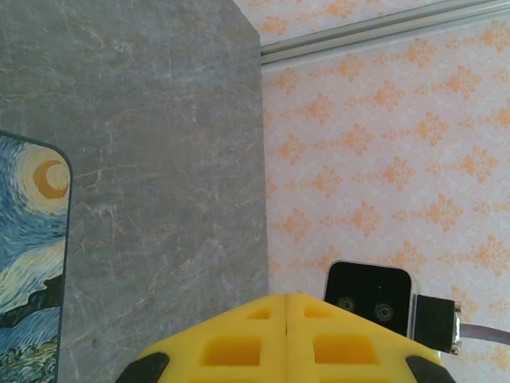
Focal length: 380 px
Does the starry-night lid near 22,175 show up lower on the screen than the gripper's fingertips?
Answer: No.
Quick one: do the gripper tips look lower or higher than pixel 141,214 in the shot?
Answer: In the shot, the gripper tips appear lower than pixel 141,214.
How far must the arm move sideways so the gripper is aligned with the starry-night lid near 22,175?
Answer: My estimate is 0.122 meters to the left.
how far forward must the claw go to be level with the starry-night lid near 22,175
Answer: About 0.085 meters, forward only.
